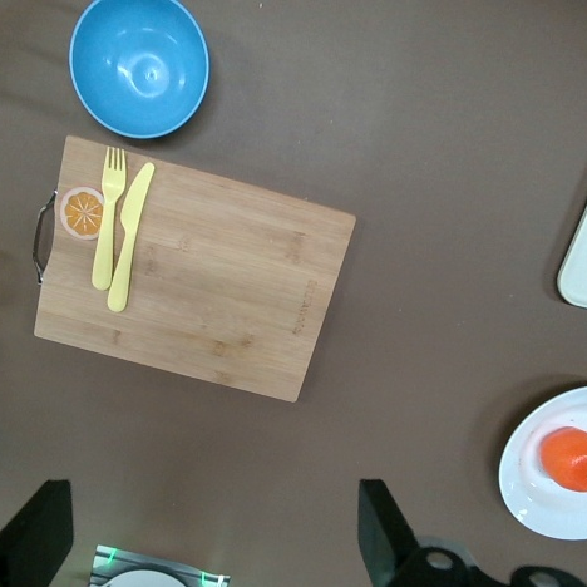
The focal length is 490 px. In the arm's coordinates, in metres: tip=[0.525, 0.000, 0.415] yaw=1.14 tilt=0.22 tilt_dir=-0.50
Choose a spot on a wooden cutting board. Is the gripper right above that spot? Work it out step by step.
Wooden cutting board: at (236, 266)
Where the gripper would land: (242, 253)
Gap right in the image ≈ -0.008 m
Gap up in the image ≈ -0.015 m
Image right, in the arm's axes = (cos(yaw), sin(yaw)) = (cos(1.14), sin(1.14)) = (0.418, 0.909)
Image up, in the arm's axes = (-sin(yaw), cos(yaw)) = (-0.909, 0.418)
Move = gap right × image right + gap up × image up = -0.008 × (0.418, 0.909) + (-0.015) × (-0.909, 0.418) = (0.010, -0.014) m
Target = tip + move = (0.525, 0.000) + (0.010, -0.014) = (0.535, -0.014) m
Distance to move = √(0.010² + (-0.014)²) = 0.017 m
Lined up (within 0.02 m)? 0.017 < 0.02, so yes
